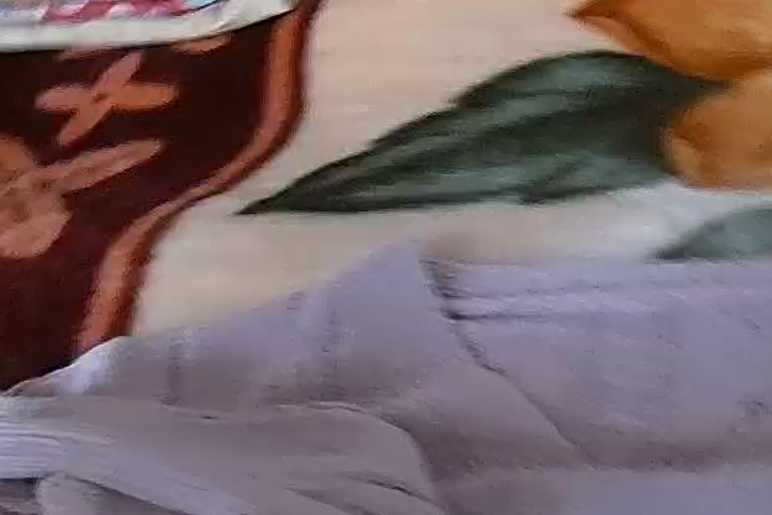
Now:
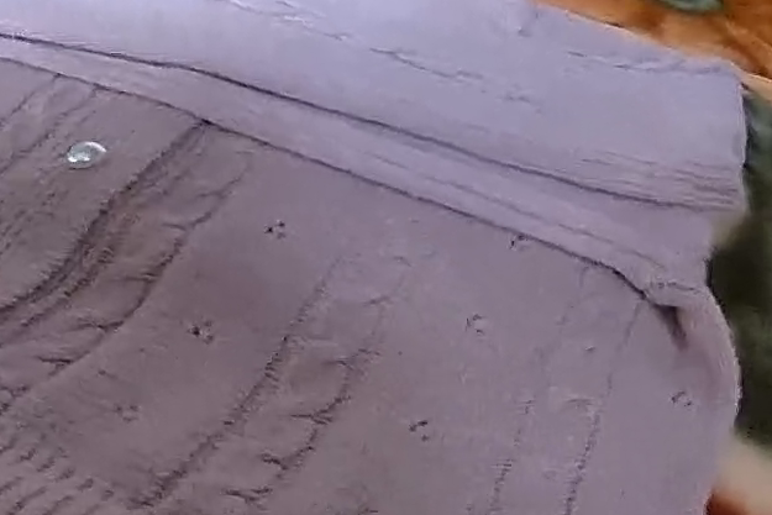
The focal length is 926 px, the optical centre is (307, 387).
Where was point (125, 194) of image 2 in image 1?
out of view
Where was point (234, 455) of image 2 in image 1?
out of view
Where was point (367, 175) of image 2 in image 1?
out of view
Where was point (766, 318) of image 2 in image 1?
out of view
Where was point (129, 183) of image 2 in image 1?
out of view
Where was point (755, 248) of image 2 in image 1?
out of view
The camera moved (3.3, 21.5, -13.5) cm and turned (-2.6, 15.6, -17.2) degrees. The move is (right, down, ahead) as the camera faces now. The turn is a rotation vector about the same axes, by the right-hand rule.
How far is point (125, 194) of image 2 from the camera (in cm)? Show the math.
In image 1: out of view, so can't triangulate
Estimated depth: about 29.0 cm
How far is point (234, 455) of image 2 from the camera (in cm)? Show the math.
In image 1: out of view, so can't triangulate
Estimated depth: about 22.0 cm
